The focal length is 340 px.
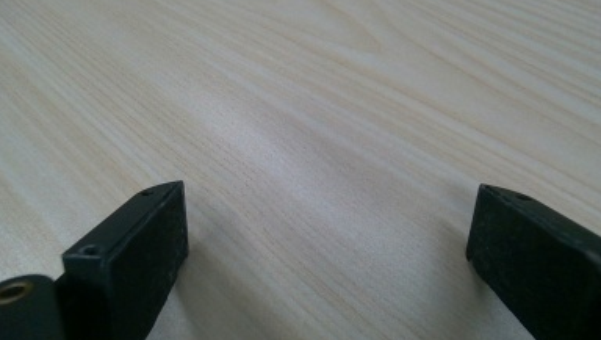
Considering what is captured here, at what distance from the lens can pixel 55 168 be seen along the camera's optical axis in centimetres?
11.5

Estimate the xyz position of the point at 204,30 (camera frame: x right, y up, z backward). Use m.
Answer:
(-0.042, 0.061, -0.148)

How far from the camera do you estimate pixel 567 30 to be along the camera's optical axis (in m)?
0.152

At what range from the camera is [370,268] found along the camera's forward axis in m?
0.101

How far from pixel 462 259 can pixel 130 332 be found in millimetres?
90

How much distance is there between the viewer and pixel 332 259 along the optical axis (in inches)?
4.03

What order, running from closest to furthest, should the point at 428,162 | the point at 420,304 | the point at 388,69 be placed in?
the point at 420,304 < the point at 428,162 < the point at 388,69

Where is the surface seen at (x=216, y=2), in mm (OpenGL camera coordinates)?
(-39, 78, -157)

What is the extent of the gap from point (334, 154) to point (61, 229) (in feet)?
0.300

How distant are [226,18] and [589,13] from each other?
165 mm

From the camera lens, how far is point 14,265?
3.89 inches

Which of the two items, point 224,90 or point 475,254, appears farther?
point 224,90

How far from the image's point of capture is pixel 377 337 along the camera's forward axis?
92 millimetres

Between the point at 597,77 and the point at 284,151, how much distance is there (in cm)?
13.1

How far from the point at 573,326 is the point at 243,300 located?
7.4cm

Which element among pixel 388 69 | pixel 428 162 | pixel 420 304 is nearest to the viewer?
pixel 420 304

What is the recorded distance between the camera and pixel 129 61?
138 mm

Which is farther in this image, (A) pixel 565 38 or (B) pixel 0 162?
(A) pixel 565 38

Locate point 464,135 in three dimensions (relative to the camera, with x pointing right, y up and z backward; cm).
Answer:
(6.0, 1.3, -12.5)

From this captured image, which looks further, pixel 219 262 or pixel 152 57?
pixel 152 57

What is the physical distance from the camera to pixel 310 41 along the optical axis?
14.6 cm

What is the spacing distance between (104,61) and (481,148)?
0.151 metres

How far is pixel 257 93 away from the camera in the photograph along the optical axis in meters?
0.132
